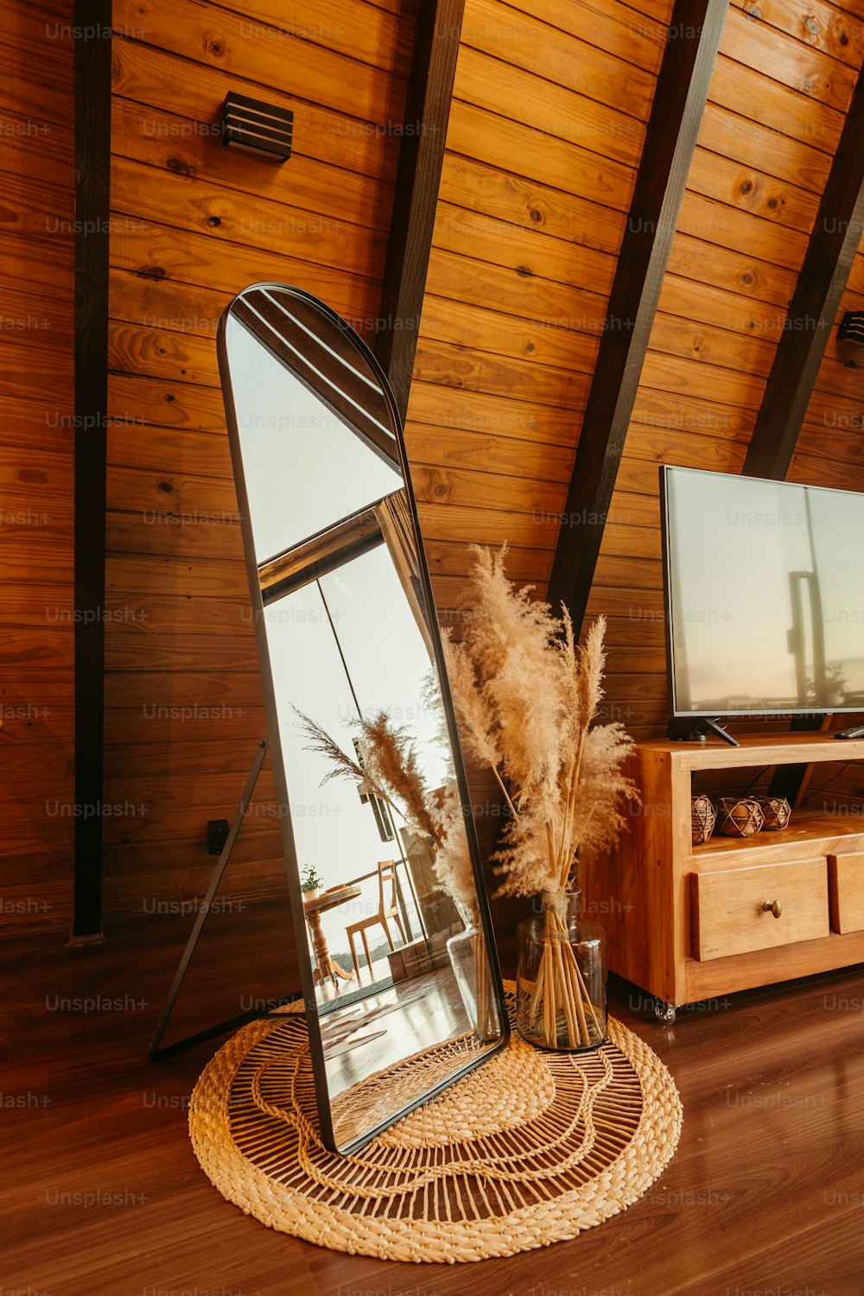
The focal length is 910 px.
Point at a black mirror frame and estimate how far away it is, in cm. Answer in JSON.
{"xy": [282, 767], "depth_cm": 163.1}
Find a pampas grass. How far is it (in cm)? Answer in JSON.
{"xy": [540, 767], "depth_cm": 195.5}
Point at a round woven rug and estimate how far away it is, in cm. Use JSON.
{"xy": [441, 1150], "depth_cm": 168.2}
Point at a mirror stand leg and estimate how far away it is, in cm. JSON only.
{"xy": [201, 920], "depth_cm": 192.6}
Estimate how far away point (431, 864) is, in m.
1.975
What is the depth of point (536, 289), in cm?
253.2
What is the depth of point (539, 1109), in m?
1.798
